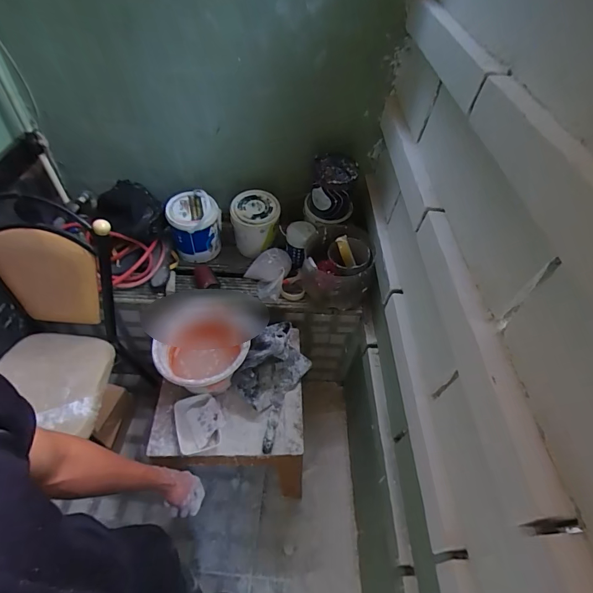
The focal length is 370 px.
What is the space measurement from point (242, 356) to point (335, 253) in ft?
1.557

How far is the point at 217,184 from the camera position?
4.678ft

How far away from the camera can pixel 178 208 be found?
50.39 inches

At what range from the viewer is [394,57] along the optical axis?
98.7cm

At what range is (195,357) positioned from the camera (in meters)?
1.121

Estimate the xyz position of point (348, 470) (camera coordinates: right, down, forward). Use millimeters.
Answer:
(197, 661, 1394)

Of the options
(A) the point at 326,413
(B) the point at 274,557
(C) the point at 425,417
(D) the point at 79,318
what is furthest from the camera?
(A) the point at 326,413

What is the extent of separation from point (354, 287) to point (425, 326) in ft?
0.917

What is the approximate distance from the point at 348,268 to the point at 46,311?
0.935 m

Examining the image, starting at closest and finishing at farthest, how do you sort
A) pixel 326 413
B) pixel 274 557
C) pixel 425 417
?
pixel 425 417
pixel 274 557
pixel 326 413

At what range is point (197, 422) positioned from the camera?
1.060 m

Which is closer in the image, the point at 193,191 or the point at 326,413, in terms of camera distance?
the point at 193,191

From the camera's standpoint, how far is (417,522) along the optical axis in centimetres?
87.8

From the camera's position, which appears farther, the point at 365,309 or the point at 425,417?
the point at 365,309

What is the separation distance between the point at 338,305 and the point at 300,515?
0.779 m

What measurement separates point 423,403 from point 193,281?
86.5 cm

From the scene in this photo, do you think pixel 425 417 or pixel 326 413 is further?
pixel 326 413

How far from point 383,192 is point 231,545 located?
1.306 meters

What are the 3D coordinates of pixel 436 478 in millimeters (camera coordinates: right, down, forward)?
(288, 375, 755)

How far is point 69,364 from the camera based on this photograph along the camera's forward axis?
1.112 metres

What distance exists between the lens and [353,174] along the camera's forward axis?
44.40 inches

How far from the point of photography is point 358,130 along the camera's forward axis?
3.921 feet

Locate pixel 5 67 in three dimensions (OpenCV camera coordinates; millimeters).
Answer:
(-825, -648, 1039)
